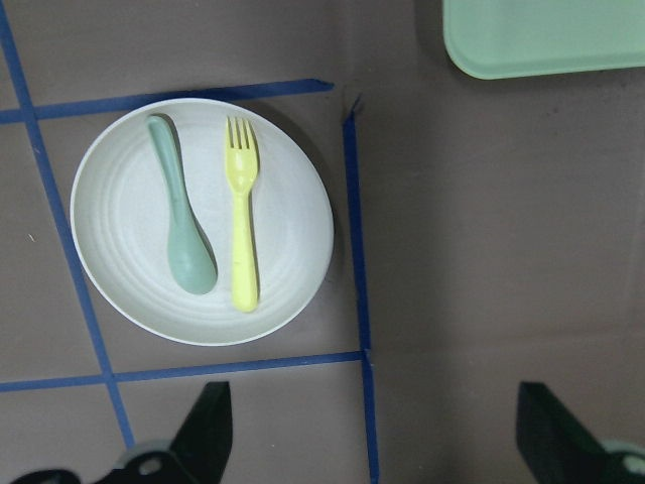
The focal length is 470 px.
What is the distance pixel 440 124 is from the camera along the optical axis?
0.367m

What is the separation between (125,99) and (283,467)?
38.4 cm

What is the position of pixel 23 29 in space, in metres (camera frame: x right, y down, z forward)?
(-0.218, -0.151, 0.332)

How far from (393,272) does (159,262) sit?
20.2 cm

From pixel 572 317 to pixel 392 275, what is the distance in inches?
6.90

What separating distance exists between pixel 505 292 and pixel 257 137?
0.838ft

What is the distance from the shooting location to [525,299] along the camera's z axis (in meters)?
0.427

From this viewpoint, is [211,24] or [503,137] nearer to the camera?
[211,24]

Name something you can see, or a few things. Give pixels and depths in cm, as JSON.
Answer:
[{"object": "plate", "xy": [122, 223], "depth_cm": 38.7}, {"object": "spoon", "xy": [179, 216], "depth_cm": 37.9}, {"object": "fork", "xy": [243, 223], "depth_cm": 37.9}]

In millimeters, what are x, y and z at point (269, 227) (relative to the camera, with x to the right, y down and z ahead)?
(-51, -12, 393)

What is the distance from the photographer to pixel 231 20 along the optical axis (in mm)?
336

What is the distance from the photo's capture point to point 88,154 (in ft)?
1.129

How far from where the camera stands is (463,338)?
44.0 centimetres

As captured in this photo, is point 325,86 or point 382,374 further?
point 382,374

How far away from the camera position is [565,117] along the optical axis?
36.8cm

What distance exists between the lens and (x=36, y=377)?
0.441 meters

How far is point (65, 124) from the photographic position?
0.359 metres

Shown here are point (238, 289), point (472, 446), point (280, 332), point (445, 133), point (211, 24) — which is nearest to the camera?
point (211, 24)
